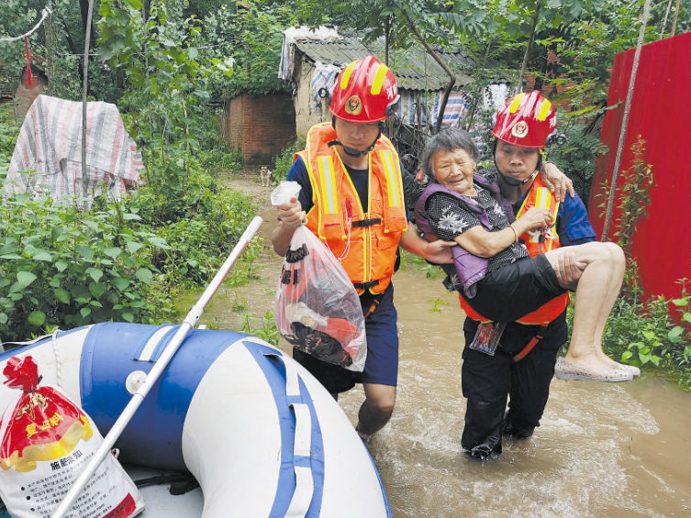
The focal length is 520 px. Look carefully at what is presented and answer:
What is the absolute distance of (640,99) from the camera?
416cm

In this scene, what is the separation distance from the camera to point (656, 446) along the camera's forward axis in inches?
112

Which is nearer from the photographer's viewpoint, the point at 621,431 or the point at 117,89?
the point at 621,431

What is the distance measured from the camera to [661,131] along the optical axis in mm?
3870

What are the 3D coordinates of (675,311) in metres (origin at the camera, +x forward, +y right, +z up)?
(3.73, 2.36, -0.37)

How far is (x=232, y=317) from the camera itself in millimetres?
4522

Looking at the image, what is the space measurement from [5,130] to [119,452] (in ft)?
26.0

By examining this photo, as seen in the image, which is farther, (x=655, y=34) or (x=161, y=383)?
(x=655, y=34)

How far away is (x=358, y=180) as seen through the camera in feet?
7.30

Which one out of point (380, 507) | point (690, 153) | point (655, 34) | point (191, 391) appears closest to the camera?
point (380, 507)

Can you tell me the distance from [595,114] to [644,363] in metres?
2.58

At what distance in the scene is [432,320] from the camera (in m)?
4.72

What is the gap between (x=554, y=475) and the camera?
2.58 meters

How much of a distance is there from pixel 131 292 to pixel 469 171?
8.37 ft

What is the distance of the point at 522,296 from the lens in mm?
2039

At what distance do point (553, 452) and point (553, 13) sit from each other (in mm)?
3498

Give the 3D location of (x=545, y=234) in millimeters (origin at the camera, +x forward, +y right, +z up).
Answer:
(2189, 844, 105)

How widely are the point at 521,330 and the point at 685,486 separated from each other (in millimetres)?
1139

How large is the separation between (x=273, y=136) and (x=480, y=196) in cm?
1469

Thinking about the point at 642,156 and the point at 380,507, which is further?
the point at 642,156

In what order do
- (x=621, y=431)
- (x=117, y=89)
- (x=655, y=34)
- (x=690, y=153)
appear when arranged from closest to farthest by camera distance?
(x=621, y=431), (x=690, y=153), (x=655, y=34), (x=117, y=89)

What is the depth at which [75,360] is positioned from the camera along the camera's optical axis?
203cm

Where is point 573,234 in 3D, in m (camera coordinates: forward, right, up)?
(2.25, 0.98, 0.11)
